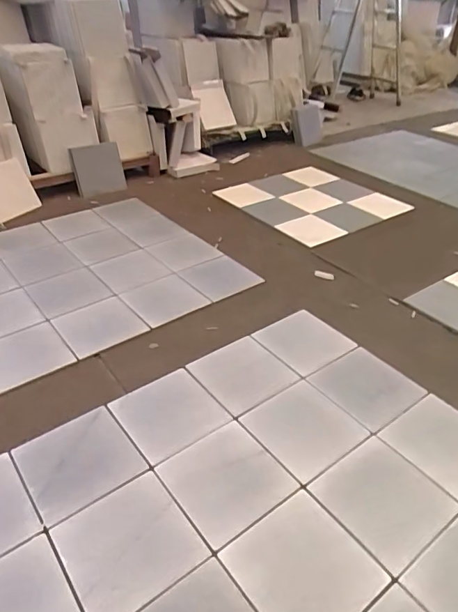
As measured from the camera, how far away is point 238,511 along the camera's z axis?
1.281 metres

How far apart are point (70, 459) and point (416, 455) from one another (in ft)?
3.490

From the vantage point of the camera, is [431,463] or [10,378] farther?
[10,378]

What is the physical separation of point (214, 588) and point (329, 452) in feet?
1.717

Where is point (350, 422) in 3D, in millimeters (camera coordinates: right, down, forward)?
(404, 386, 1549)

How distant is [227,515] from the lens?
1.273 m

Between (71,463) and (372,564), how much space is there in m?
0.879

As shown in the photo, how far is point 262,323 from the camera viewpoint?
199.8 centimetres

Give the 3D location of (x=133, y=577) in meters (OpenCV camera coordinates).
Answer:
(-0.234, 0.662, 1.137)

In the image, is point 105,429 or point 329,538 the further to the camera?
point 105,429

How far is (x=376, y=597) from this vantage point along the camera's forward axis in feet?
3.600

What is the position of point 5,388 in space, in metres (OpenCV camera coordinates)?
(-0.790, 0.291, 1.643)

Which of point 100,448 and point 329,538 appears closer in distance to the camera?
point 329,538

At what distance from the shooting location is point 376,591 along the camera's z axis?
1109 millimetres

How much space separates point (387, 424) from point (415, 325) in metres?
0.686

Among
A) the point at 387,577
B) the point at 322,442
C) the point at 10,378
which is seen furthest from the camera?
the point at 10,378

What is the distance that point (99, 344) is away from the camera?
1906mm

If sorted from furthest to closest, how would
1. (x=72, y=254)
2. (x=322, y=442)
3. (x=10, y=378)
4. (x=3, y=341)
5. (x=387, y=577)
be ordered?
1. (x=72, y=254)
2. (x=3, y=341)
3. (x=10, y=378)
4. (x=322, y=442)
5. (x=387, y=577)

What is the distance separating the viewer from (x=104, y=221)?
269.7 cm

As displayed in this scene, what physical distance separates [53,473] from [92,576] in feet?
1.114

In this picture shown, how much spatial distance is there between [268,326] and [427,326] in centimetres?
72.6

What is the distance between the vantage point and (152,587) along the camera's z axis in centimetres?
111.4

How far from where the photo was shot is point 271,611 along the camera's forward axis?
1.072m
